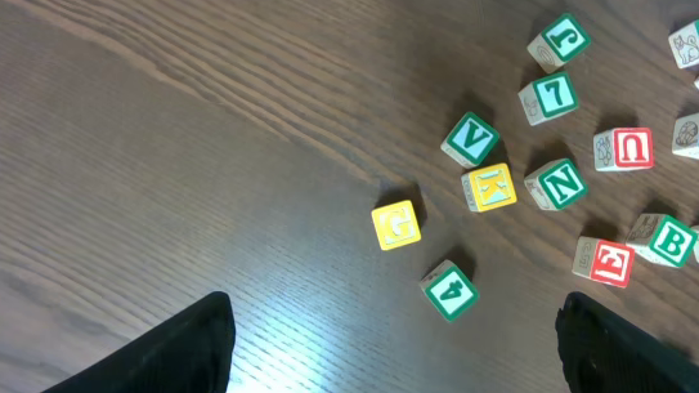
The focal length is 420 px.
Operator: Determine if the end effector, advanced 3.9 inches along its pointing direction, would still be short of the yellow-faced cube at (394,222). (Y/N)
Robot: Y.
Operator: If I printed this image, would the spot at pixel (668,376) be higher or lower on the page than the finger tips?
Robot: Lower.
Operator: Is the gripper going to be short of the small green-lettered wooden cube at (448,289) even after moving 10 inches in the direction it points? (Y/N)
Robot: N.
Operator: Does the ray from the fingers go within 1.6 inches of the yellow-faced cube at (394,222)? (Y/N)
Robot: N.
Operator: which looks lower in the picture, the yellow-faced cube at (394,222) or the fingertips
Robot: The fingertips.
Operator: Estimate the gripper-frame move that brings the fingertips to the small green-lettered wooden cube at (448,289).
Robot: 1.6 inches to the right, then 5.4 inches down, then 6.3 inches forward.
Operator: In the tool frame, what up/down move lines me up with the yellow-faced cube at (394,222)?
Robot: 3.8 inches down.
